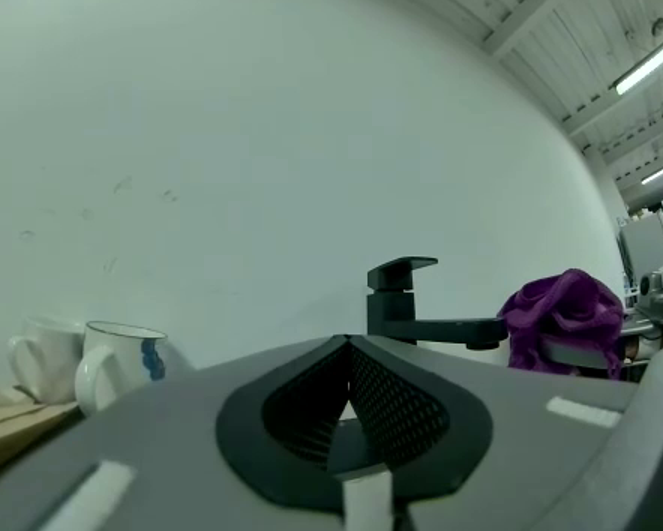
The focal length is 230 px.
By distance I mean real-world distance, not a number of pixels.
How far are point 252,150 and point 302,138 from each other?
0.083m

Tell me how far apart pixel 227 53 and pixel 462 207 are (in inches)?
22.91

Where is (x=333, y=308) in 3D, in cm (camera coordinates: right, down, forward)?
(0.3, 5.4, 28.7)

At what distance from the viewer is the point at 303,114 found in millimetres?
333

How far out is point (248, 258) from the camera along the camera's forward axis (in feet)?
0.860

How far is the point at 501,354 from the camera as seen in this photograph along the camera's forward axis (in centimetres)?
36.8

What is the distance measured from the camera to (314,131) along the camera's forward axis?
0.333 meters

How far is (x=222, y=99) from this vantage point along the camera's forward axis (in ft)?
0.937

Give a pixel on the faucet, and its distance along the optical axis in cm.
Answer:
(407, 308), 23.7 cm

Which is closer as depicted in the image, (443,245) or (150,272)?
(150,272)

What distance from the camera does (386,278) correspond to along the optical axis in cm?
23.9

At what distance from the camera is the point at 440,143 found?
1.488ft

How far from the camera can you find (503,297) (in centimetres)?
41.0

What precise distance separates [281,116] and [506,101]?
135.4 centimetres

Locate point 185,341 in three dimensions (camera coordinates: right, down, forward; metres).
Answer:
(-0.156, 0.085, 0.223)

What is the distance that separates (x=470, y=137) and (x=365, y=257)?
546 millimetres

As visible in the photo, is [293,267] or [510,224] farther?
[510,224]

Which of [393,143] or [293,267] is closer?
[293,267]
